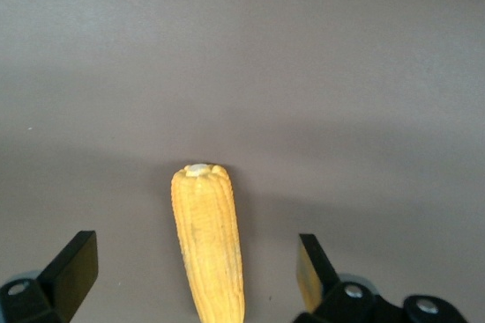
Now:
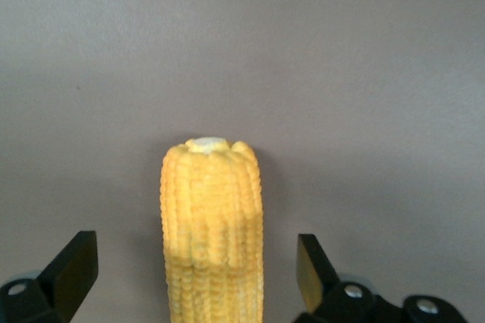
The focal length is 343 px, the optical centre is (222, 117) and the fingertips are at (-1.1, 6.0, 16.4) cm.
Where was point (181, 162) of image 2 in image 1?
[182, 184]
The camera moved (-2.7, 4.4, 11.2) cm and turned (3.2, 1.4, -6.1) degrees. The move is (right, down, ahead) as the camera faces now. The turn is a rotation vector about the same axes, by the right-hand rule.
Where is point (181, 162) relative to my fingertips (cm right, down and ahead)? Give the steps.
In image 1: (182, 184)
Lens distortion: small
Without the rotation = (182, 184) rotated by (-3.2, -1.4, 6.1) degrees = (165, 199)
Shift in y = 199 - 162 = 37 px
Pixels from centre = 199 - 117 = 82 px
Depth = (focal length * move down - pixels from centre * move ahead) / shift = (343 * 4.4 - 82 * 11.2) / 37 = (1509.2 - 918.4) / 37 = 590.8 / 37 = 16.0 cm
Right of the camera = (x - centre x) * depth / focal length = (181 - 222) * 16.0 / 343 = -1.9 cm
Down from the camera = (y - centre y) * depth / focal length = (162 - 117) * 16.0 / 343 = 2.1 cm
Offset = (right, down, depth) - fingertips = (-1.9, 2.1, 16.0) - (-1.1, 6.0, 16.4) = (-0.8, -3.9, -0.4) cm
Between the fingers? no
